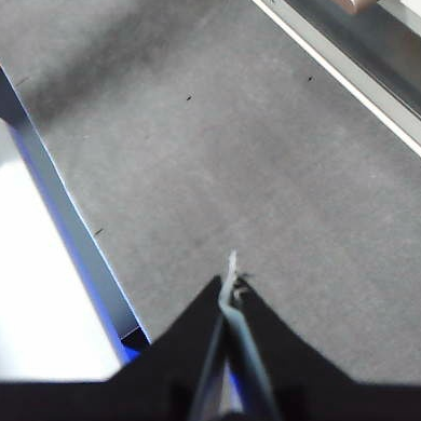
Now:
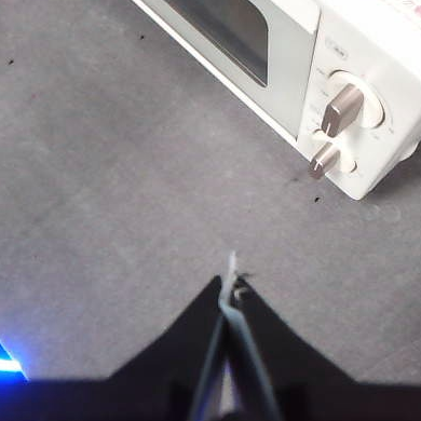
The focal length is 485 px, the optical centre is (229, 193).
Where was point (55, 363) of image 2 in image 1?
hidden
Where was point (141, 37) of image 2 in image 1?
[309, 79]
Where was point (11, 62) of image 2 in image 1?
[189, 98]
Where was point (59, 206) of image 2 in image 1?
[219, 233]
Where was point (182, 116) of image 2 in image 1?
[344, 156]
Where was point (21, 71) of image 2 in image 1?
[196, 107]
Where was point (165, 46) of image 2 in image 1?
[332, 88]
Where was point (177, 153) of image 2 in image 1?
[335, 193]
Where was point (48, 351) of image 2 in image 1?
hidden
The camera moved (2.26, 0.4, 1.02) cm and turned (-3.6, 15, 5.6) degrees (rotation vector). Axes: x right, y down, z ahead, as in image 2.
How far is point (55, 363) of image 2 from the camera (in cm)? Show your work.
In image 1: hidden, so can't triangulate
Depth by eye ≈ 36.7 cm
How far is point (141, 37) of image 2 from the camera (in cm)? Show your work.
In image 1: (309, 79)
Lens distortion: small
Without the rotation = (309, 79) rotated by (3.6, -15, -5.6) degrees = (168, 46)
Disparity in x = 168 − 141 = 27 px
Pixels from centre = 168 − 229 = -61 px
Depth = (focal length × move right − pixels from centre × move ahead) ÷ disparity = (485 × 2.26 − (-61) × 1.02) ÷ 27 = (1096.1 − (-62.22)) ÷ 27 = 1158.32 ÷ 27 = 42.9 cm
